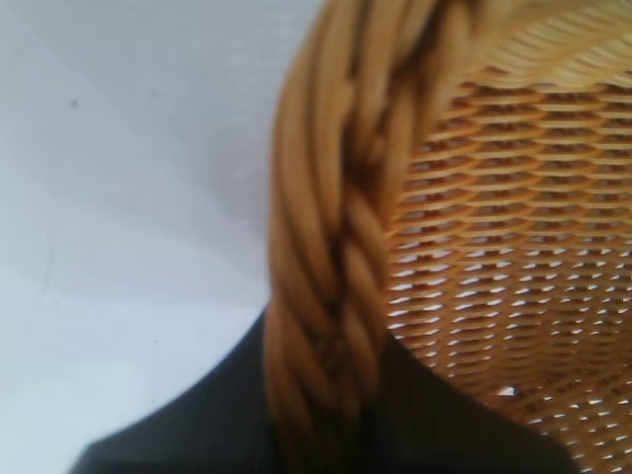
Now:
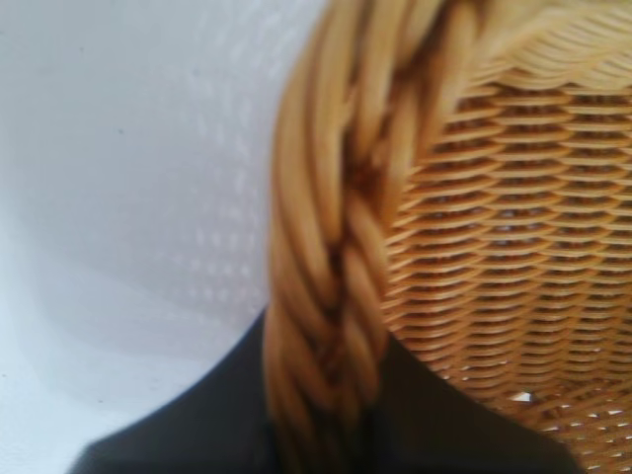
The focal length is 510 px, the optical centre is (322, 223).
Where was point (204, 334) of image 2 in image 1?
[249, 298]
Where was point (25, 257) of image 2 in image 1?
[139, 211]
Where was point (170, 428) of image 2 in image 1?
on the gripper
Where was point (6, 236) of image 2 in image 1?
[131, 193]
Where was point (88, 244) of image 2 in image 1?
[186, 210]
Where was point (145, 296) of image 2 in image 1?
[214, 259]
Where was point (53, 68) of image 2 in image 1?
[201, 81]
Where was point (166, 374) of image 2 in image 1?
[212, 326]
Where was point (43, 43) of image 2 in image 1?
[200, 64]
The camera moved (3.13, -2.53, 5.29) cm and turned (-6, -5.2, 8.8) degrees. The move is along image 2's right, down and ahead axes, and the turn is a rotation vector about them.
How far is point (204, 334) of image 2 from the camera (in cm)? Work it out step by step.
Match in image 1: (249, 298)
Lens distortion: small
With the camera's turn undone = (249, 298) rotated by (6, 5.2, -8.8) degrees = (304, 250)
Disparity in x = 304 - 204 = 100 px
Pixels from centre = 304 - 322 = -18 px
Depth = (focal length · move right - pixels from centre · move ahead) / disparity = (510 · 3.13 - (-18) · 5.29) / 100 = (1596.3 - (-95.22)) / 100 = 1691.52 / 100 = 16.9 cm
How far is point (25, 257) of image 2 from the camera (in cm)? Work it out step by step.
Match in image 1: (139, 211)
Lens distortion: small
With the camera's turn undone = (139, 211) rotated by (6, 5.2, -8.8) degrees = (185, 183)
Disparity in x = 185 - 25 = 160 px
Pixels from centre = 185 - 322 = -137 px
Depth = (focal length · move right - pixels from centre · move ahead) / disparity = (510 · 3.13 - (-137) · 5.29) / 160 = (1596.3 - (-724.73)) / 160 = 2321.03 / 160 = 14.5 cm
